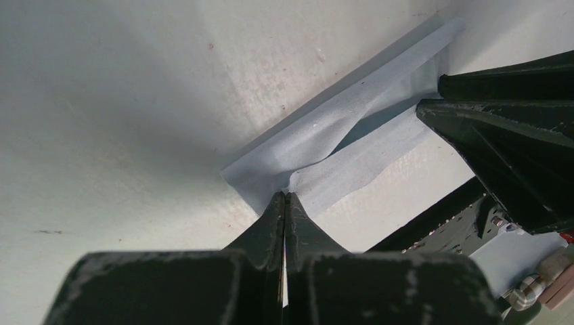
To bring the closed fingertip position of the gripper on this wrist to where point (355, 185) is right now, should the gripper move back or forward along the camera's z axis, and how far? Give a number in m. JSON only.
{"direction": "forward", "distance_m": 0.035}

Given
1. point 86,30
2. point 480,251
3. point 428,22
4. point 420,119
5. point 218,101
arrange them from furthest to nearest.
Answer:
point 480,251 > point 420,119 > point 428,22 > point 218,101 > point 86,30

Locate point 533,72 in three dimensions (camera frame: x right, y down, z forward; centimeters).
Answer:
(10.3, -3.8, 12.1)

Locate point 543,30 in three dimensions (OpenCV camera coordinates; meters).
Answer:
(0.163, -0.085, 0.185)

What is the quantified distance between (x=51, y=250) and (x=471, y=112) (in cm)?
18.9

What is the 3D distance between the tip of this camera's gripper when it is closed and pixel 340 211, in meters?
0.06

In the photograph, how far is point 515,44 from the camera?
0.590ft

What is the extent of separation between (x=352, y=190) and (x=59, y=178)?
5.88 inches

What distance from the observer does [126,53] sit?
9.3cm

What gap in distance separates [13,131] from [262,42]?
0.286 ft

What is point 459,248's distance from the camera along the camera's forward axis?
1.063 ft

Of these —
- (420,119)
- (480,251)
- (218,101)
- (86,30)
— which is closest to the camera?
(86,30)

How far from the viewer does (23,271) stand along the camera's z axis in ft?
0.39

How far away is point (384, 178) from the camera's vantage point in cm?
19.7

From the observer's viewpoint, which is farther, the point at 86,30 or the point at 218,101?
the point at 218,101

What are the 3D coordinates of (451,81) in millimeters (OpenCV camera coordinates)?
(89, -44, 157)

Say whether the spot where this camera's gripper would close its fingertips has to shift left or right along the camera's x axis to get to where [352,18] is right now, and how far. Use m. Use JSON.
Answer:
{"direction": "right", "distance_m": 0.028}

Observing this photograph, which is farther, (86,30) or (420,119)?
(420,119)

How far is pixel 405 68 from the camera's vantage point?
14.4 cm

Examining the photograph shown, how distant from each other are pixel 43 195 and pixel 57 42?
0.06 meters

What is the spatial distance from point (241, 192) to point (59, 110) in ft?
0.26

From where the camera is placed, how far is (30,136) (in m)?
0.09

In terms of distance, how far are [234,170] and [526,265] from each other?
0.68 metres

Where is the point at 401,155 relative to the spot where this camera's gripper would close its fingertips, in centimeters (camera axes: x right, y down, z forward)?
(7.5, -2.3, 4.1)

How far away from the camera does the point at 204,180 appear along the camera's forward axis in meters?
0.13

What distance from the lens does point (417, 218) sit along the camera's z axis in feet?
0.86
